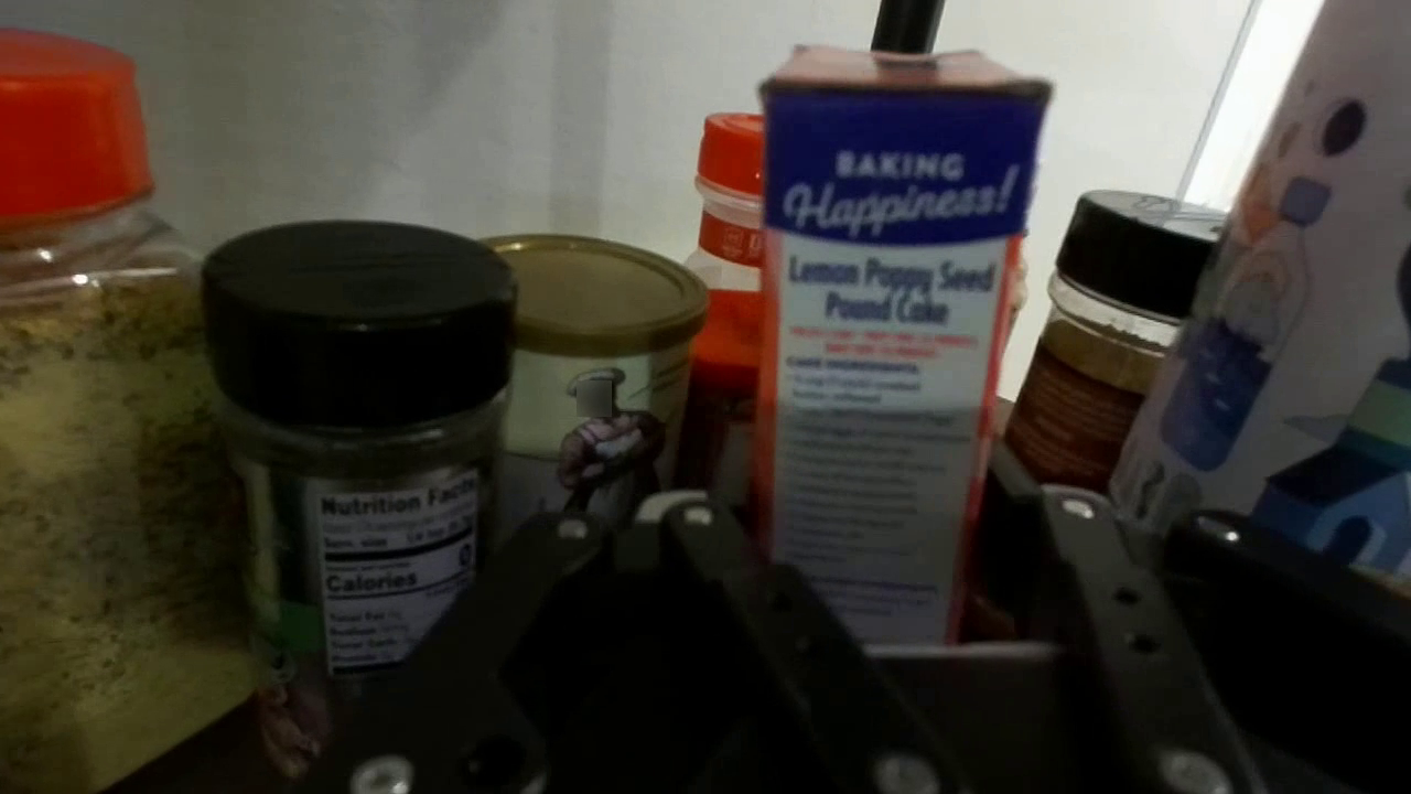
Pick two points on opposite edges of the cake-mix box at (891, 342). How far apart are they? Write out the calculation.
Real size ≈ 3.5 cm
Edges: (764, 320), (999, 361)
Apparent size = √((999 − 764)² + (361 − 320)²) = 239 px
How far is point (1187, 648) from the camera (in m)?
0.090
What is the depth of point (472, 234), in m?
0.423
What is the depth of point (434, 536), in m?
0.158
